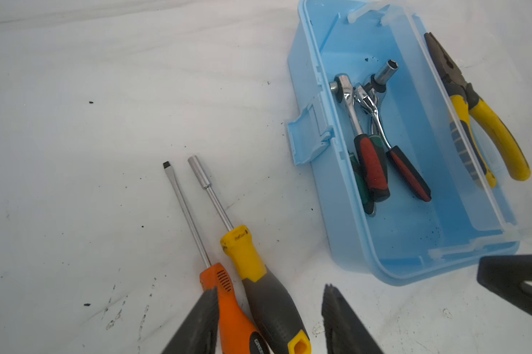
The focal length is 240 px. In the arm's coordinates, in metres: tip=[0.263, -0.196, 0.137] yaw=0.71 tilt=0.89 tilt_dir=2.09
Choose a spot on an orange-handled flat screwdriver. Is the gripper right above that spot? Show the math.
Orange-handled flat screwdriver: pixel (242, 332)
Going straight down, the gripper lands at: (237, 290)
Error right in the picture ≈ 0.004 m
Error up in the picture ≈ -0.026 m
Picture right, in the arm's axes = (cos(yaw), sin(yaw)) = (cos(0.71), sin(0.71)) = (0.758, 0.652)
Picture up, in the arm's axes = (-sin(yaw), cos(yaw)) = (-0.652, 0.758)
Move = error right · picture right + error up · picture up = 0.004 · (0.758, 0.652) + (-0.026) · (-0.652, 0.758) = (0.020, -0.017) m
Goal = tip + move = (0.263, -0.196) + (0.020, -0.017) = (0.283, -0.213) m
Distance to move = √(0.020² + (-0.017)²) = 0.026 m
Lined up (within 0.02 m)? 0.026 ≥ 0.02, so no
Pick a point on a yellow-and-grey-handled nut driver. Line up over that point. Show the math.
Yellow-and-grey-handled nut driver: pixel (269, 302)
Going straight down, the gripper lands at: (237, 290)
Error right in the picture ≈ 0.023 m
Error up in the picture ≈ -0.008 m
Picture right, in the arm's axes = (cos(yaw), sin(yaw)) = (cos(0.71), sin(0.71)) = (0.758, 0.652)
Picture up, in the arm's axes = (-sin(yaw), cos(yaw)) = (-0.652, 0.758)
Move = error right · picture right + error up · picture up = 0.023 · (0.758, 0.652) + (-0.008) · (-0.652, 0.758) = (0.023, 0.009) m
Goal = tip + move = (0.263, -0.196) + (0.023, 0.009) = (0.286, -0.187) m
Distance to move = √(0.023² + 0.009²) = 0.025 m
Lined up to begin with (within 0.02 m)? 0.025 ≥ 0.02, so no
